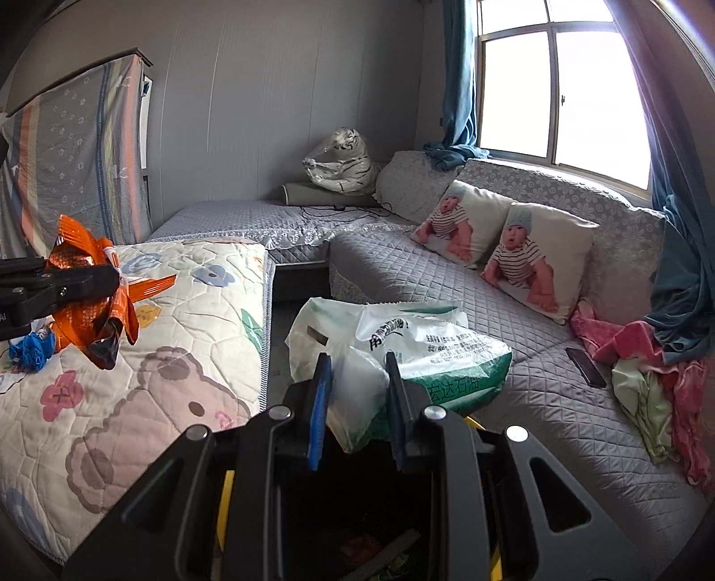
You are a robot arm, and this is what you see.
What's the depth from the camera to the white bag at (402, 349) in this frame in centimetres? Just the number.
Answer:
11.9
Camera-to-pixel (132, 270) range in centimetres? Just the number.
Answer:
44.4
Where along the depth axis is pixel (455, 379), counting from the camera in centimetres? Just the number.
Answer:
12.7
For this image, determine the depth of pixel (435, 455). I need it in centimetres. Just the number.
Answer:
6.4
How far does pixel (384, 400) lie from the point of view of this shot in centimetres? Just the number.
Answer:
10.0
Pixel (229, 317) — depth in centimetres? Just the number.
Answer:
36.3
